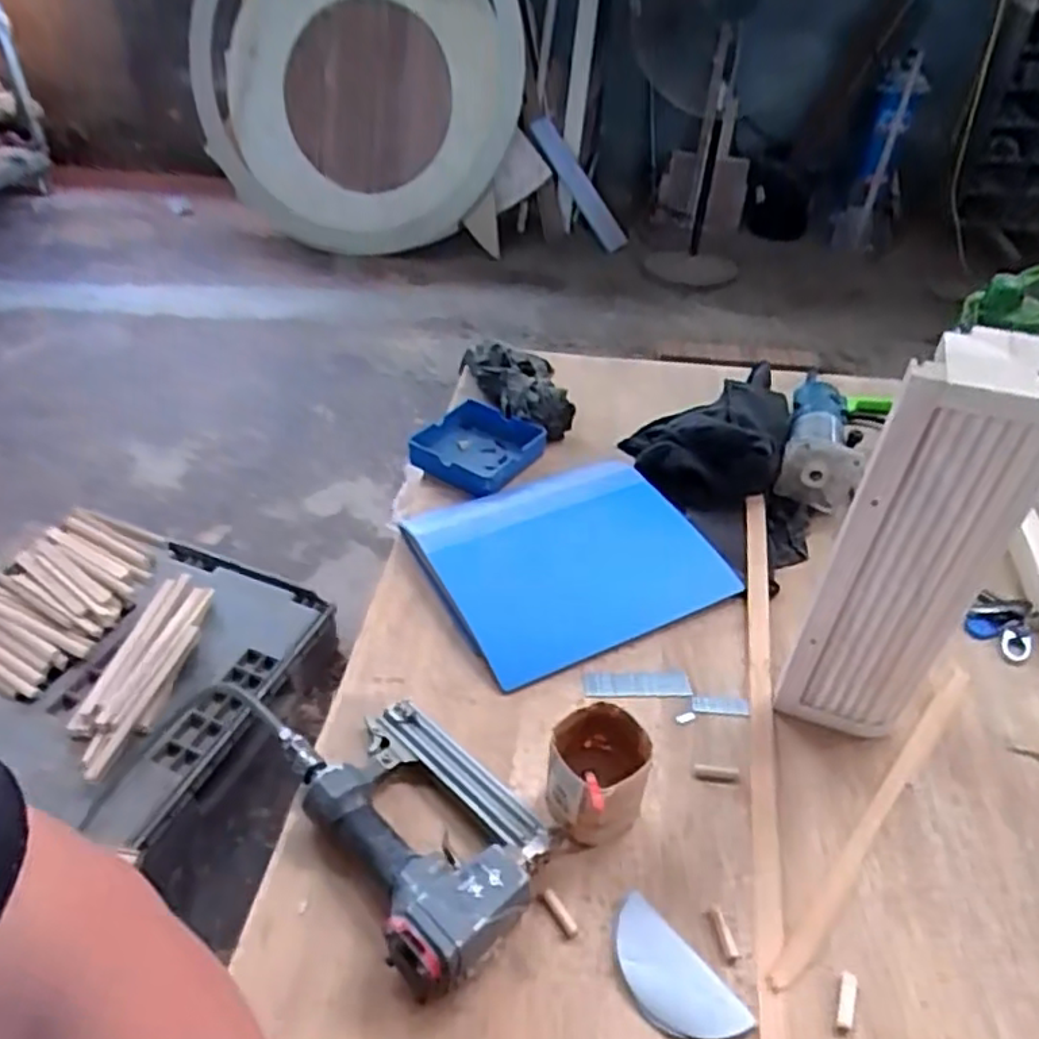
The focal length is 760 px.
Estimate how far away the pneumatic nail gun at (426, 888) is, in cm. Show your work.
Edges: (316, 760), (472, 971)
Physical span ≈ 22.0 cm
Span in the image = √((472 − 316)² + (971 − 760)²) = 262 px
Distance from the camera = focal length × physical span ÷ span in the image = 760 × 22.0 ÷ 262 = 63.8 cm
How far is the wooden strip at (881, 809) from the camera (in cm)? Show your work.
Edges: (964, 672), (775, 992)
Physical span ≈ 33.3 cm
Span in the image = √((964 − 775)² + (992 − 672)²) = 372 px
Distance from the camera = focal length × physical span ÷ span in the image = 760 × 33.3 ÷ 372 = 68.0 cm
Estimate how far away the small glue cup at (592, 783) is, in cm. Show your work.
Edges: (601, 700), (600, 846)
Physical span ≈ 12.4 cm
Span in the image = √((601 − 600)² + (846 − 700)²) = 146 px
Distance from the camera = focal length × physical span ÷ span in the image = 760 × 12.4 ÷ 146 = 64.5 cm
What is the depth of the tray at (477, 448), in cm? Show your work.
Edges: (408, 455), (546, 434)
Physical span ≈ 19.6 cm
Span in the image = √((546 − 408)² + (455 − 434)²) = 140 px
Distance from the camera = focal length × physical span ÷ span in the image = 760 × 19.6 ÷ 140 = 106.4 cm
